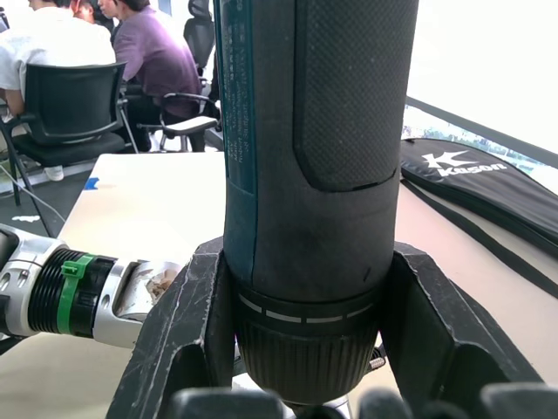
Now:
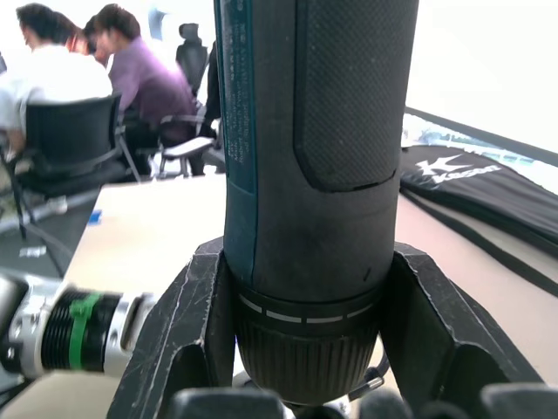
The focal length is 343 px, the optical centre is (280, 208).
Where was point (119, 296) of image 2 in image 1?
[113, 260]
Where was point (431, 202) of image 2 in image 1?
[435, 196]
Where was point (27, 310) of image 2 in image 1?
[16, 264]
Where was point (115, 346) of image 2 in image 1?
[106, 310]
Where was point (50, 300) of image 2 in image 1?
[40, 256]
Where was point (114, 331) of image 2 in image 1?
[106, 294]
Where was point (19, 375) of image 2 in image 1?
[4, 331]
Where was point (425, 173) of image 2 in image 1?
[430, 165]
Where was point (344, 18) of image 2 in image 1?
on the gripper
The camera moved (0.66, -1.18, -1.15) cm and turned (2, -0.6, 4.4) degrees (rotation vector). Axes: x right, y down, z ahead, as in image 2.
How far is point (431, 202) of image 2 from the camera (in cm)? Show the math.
Match in image 1: (435, 196)
Lens distortion: small
Corrected for the turn = (435, 196) rotated by (-2, 0.6, -4.4) degrees = (438, 196)
Parallax in x = 438 − 431 = 7 px, too small to triangulate
Depth by eye ≈ 58.3 cm
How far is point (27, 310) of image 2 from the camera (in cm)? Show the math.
Match in image 1: (16, 264)
Lens distortion: small
Corrected for the turn = (16, 264) rotated by (-2, 0.6, -4.4) degrees = (25, 296)
Parallax in y = 296 − 310 = -14 px
Pixels from centre = 296 − 208 = 88 px
Depth = (focal length × move down − pixels from centre × move ahead) ÷ parallax = (343 × (-1.18) − 88 × (-1.15)) ÷ (-14) = (-404.74 − (-101.2)) ÷ (-14) = -303.54 ÷ (-14) = 21.7 cm
